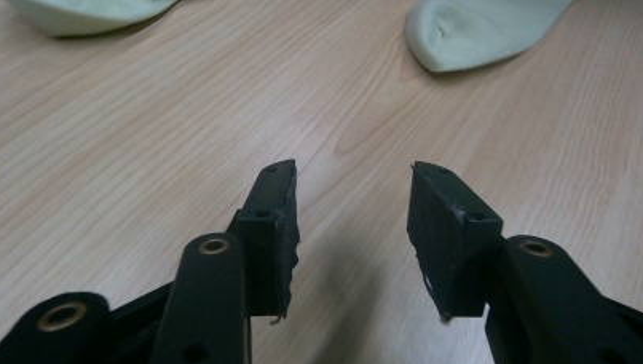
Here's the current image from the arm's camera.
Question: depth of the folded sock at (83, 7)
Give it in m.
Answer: roughly 0.162 m

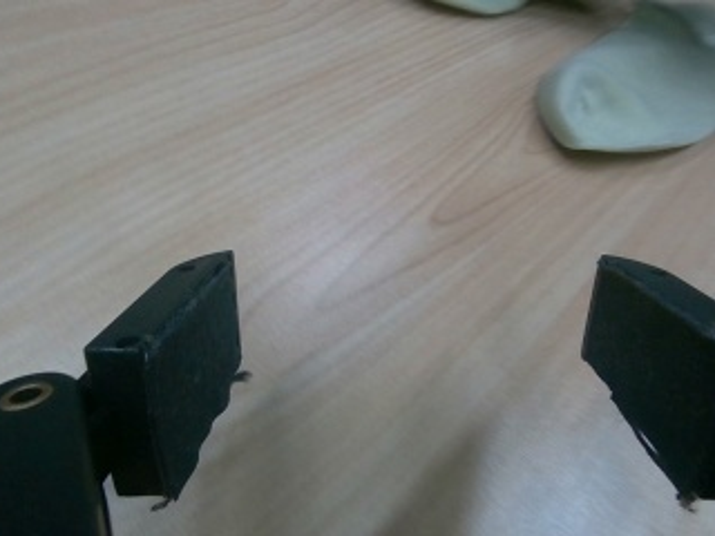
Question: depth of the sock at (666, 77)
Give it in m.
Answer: roughly 0.227 m

